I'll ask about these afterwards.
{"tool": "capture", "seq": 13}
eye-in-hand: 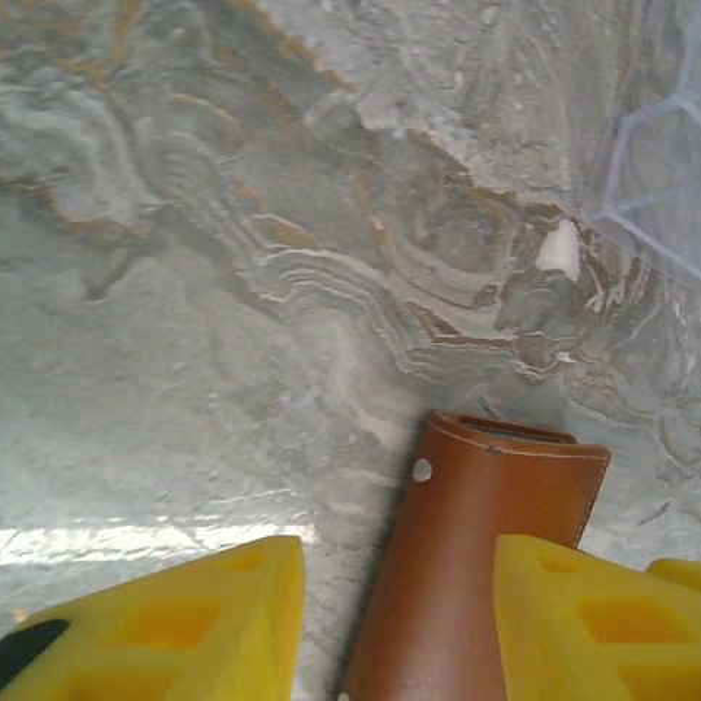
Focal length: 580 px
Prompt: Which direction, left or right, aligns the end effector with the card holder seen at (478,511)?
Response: right

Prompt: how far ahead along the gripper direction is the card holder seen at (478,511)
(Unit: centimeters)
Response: roughly 5.5 cm

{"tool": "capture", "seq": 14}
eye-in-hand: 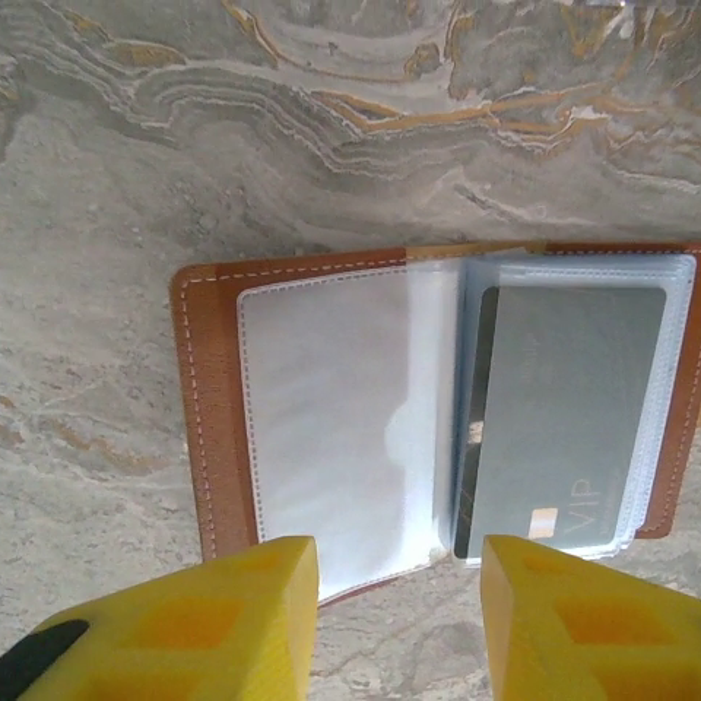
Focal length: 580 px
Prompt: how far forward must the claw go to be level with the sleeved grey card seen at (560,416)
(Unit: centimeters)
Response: roughly 7.6 cm

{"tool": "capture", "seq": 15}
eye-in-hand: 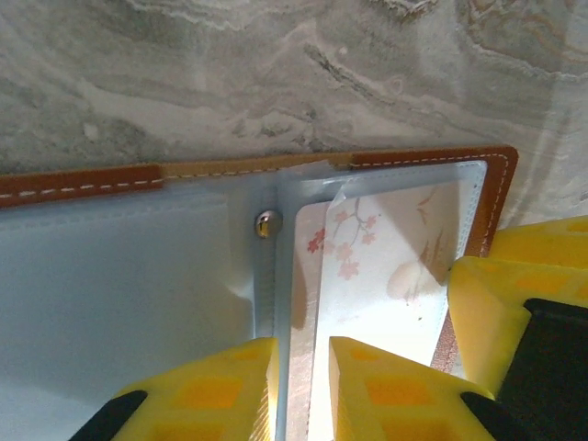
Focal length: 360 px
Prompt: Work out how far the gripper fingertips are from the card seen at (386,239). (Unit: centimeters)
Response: roughly 3.7 cm

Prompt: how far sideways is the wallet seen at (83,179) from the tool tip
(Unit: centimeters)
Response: 4.1 cm to the left

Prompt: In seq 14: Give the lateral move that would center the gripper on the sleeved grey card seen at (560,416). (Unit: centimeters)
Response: 4.7 cm to the right

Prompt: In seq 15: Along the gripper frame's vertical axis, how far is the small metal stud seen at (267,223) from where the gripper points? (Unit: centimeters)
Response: 3.6 cm up

